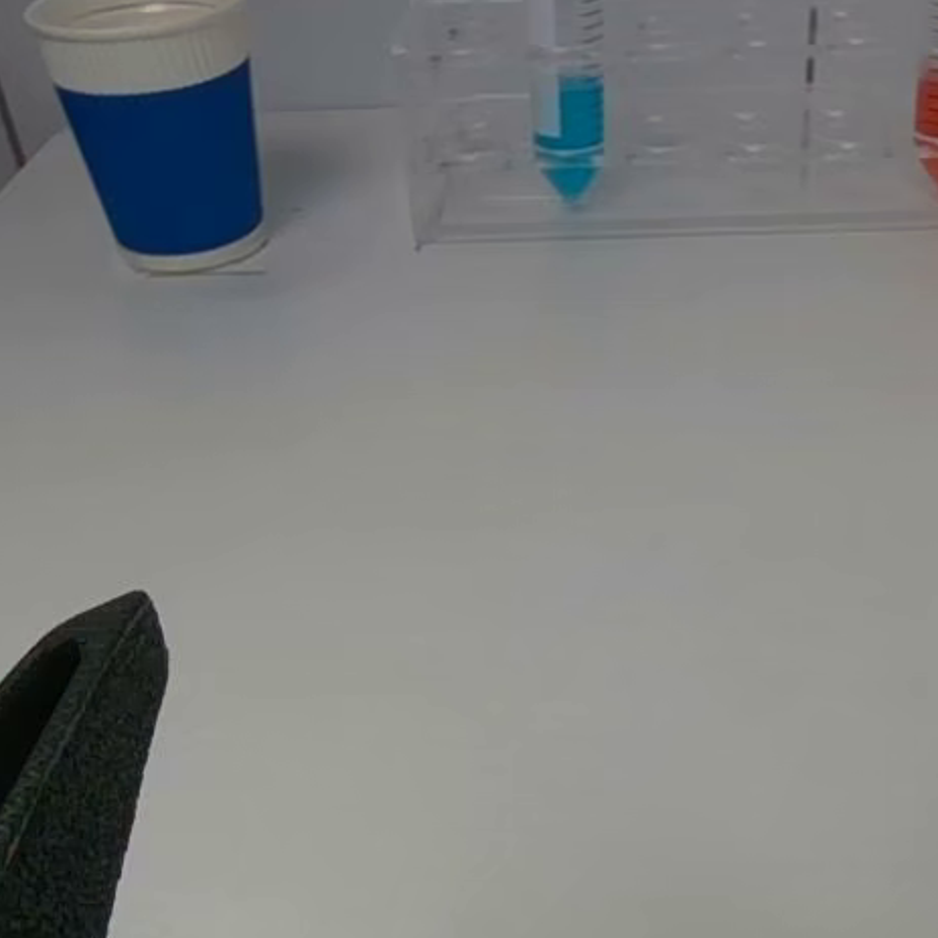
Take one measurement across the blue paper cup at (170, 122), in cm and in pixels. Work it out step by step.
Actual span ~ 6.5 cm
Edges: (73, 131), (253, 116)
Apparent span = sqrt((253 - 73)**2 + (131 - 116)**2) = 181 px
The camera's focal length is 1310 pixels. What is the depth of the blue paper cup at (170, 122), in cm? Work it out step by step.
Depth = focal length * actual span / apparent span = 1310 * 6.5 / 181 = 47.0 cm
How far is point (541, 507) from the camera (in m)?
0.385
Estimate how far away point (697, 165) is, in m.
0.555
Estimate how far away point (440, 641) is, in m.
0.342
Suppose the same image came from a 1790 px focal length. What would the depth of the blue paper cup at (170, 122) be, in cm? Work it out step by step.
Depth = focal length * actual span / apparent span = 1790 * 6.5 / 181 = 64.3 cm
